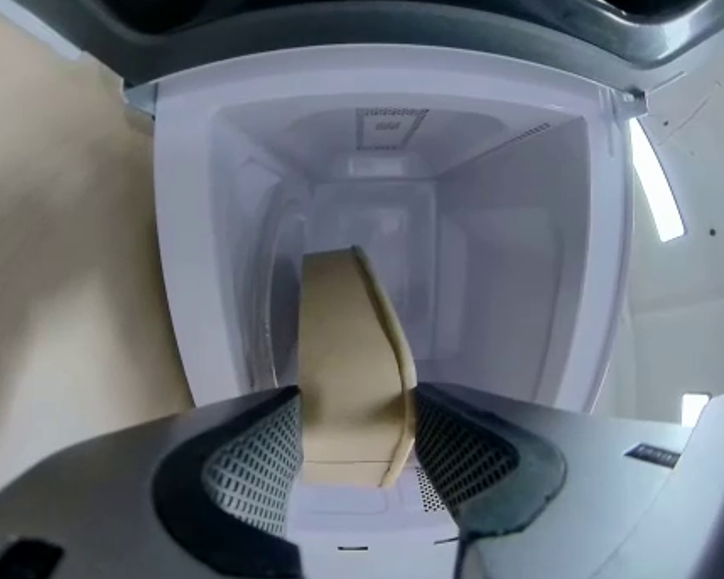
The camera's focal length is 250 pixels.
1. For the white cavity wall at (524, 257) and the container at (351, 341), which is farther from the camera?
The white cavity wall is farther.
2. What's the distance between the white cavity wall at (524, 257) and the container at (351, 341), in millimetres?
Around 130 millimetres, point to point.
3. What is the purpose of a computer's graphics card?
A graphics card processes and renders images for output to a display.
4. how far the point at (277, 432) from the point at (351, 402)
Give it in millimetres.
I get 32 millimetres.
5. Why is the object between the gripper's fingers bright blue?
It is tan, not blue.
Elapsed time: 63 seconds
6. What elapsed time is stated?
The stated elapsed time is 63 seconds.
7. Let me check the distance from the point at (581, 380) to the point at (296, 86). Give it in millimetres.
About 210 millimetres apart.
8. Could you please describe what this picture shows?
A gripper with two textured finger pads holds a tan, box-like item in front of an open, white, box-shaped compartment.
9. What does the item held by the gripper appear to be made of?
Cardboard or paperboard.
